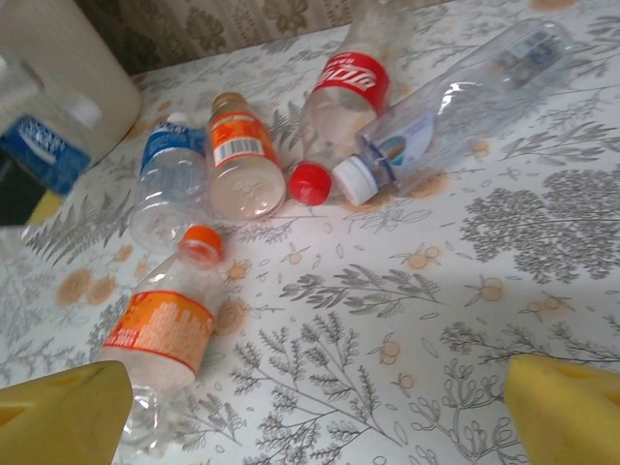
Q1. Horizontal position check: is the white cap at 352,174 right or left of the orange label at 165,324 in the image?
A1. right

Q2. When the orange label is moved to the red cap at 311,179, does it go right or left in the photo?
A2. right

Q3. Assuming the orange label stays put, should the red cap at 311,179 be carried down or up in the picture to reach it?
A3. down

